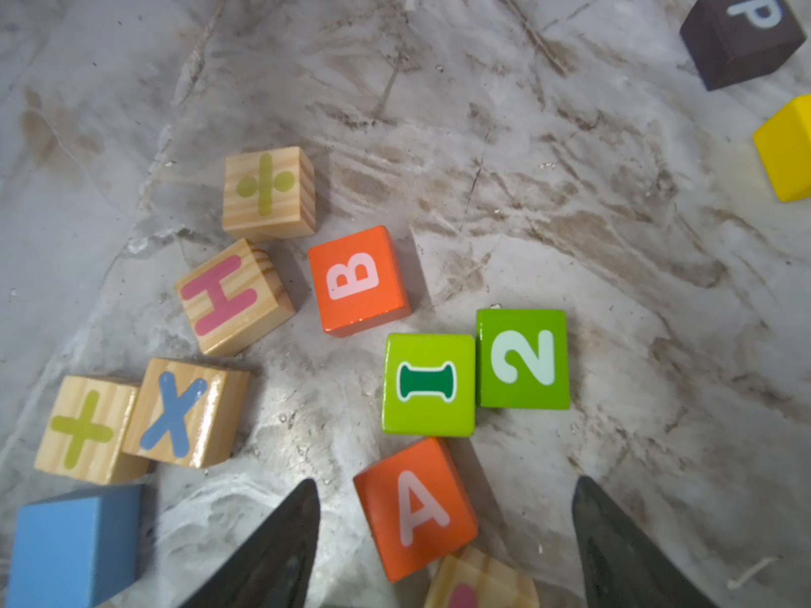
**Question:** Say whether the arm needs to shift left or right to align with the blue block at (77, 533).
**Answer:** Looks like left.

